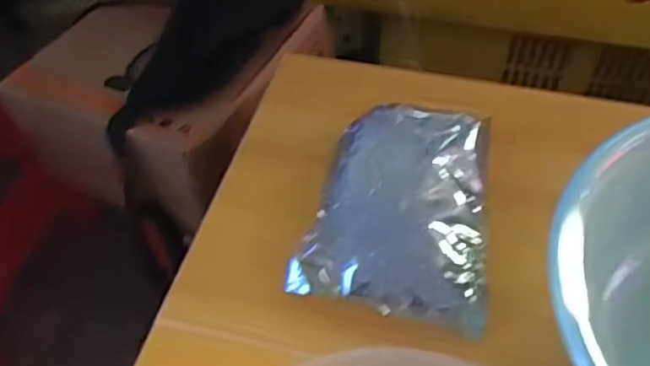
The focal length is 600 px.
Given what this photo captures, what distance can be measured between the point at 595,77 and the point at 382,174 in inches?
30.05

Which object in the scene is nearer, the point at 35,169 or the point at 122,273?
the point at 35,169

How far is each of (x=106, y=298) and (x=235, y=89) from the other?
0.466 m

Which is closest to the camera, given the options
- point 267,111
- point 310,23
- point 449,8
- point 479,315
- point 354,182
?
point 479,315

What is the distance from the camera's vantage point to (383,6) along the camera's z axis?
0.947m

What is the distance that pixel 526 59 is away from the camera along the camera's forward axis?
3.532 feet

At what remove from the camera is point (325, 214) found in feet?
1.440

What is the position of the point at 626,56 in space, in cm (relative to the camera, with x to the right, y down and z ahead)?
(51.8, -21.8, 103.2)

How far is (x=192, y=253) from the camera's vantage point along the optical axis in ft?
1.496

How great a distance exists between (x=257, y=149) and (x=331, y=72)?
3.98 inches

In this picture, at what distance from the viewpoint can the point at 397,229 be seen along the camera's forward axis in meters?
0.438

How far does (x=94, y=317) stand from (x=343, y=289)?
0.651 meters

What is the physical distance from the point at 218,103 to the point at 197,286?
0.250m

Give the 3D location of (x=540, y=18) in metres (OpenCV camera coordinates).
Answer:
(0.406, -0.309, 1.131)

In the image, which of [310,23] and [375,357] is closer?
[375,357]

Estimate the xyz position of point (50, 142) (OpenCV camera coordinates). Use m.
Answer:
(-0.365, -0.054, 0.798)

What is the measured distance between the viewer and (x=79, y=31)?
748 mm

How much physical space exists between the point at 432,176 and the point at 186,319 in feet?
0.693

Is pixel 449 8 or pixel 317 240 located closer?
pixel 317 240

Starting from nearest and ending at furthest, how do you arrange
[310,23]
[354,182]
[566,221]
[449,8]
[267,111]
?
[566,221] → [354,182] → [267,111] → [310,23] → [449,8]

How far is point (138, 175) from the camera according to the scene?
25.23 inches

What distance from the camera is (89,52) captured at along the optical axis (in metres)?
0.766

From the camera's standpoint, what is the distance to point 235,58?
2.222 feet
